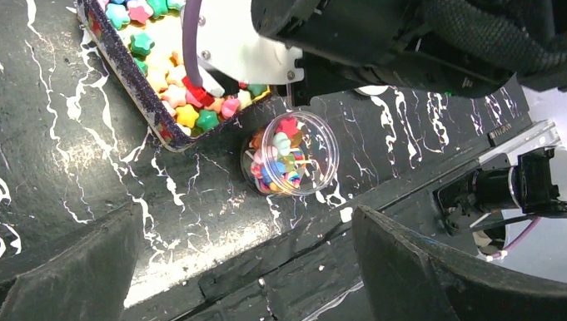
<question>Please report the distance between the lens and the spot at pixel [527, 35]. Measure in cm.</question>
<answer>13.2 centimetres</answer>
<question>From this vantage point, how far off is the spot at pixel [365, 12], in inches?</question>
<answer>5.3 inches</answer>
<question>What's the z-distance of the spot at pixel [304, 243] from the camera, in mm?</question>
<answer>413 millimetres</answer>
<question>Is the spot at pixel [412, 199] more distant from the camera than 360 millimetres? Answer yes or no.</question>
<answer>yes</answer>
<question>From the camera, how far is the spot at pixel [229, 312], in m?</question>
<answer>0.351 metres</answer>
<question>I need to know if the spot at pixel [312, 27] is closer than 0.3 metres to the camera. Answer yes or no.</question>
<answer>yes</answer>
